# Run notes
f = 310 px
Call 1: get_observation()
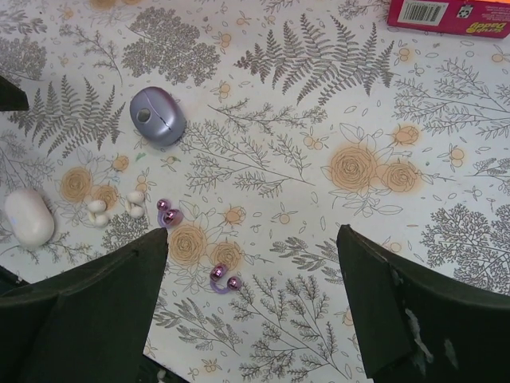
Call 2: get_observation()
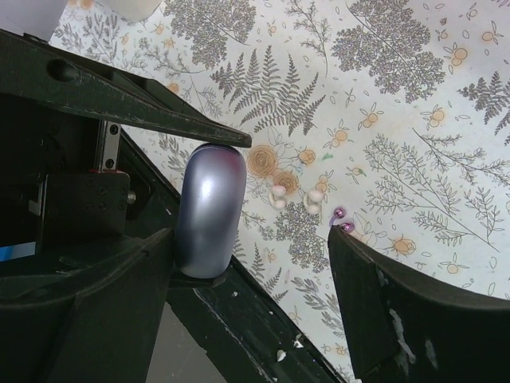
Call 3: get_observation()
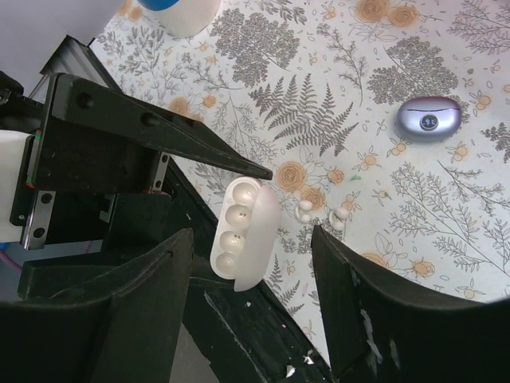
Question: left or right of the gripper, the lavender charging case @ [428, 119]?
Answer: Right.

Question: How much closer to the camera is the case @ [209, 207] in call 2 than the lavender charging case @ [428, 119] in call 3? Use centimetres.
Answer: 19.0 centimeters.

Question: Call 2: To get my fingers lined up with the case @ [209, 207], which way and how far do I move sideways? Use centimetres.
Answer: 1.9 centimeters left.

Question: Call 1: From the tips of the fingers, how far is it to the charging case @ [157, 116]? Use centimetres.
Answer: 20.4 centimeters.

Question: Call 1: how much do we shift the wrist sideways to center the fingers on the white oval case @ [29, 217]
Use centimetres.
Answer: 23.0 centimeters left.

